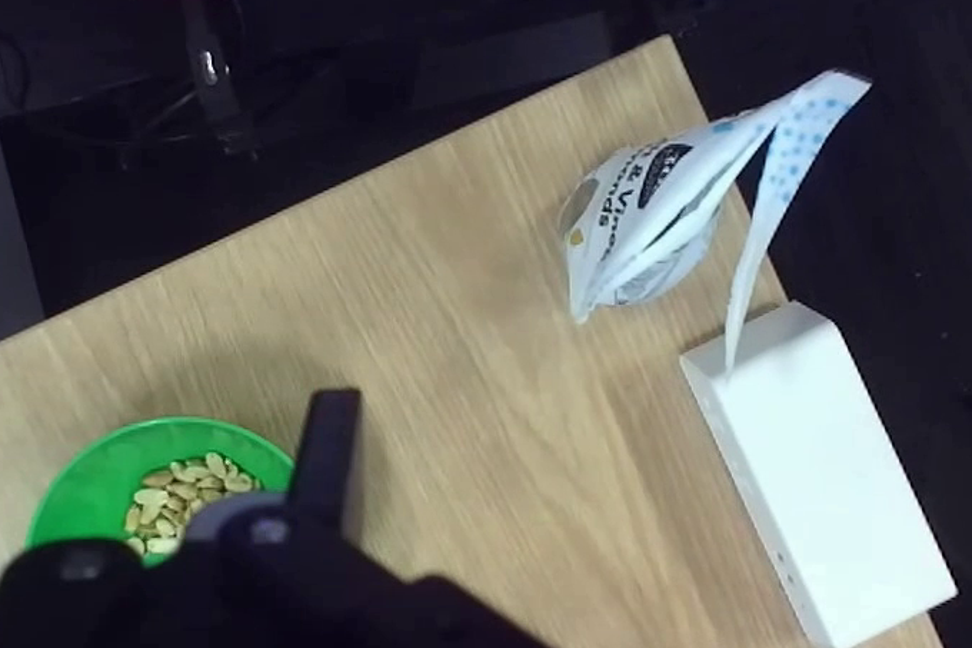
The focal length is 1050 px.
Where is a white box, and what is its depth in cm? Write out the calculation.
Pixel: (794, 418)
Opposite edges: (746, 509), (889, 443)
Span in the image = √((889 - 746)² + (509 - 443)²) = 157 px
Real span ≈ 8.6 cm
Distance = focal length × real span / span in the image = 1050 × 8.6 / 157 = 57.5 cm
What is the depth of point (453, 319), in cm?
61.2
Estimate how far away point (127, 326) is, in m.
0.597
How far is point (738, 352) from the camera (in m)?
0.587
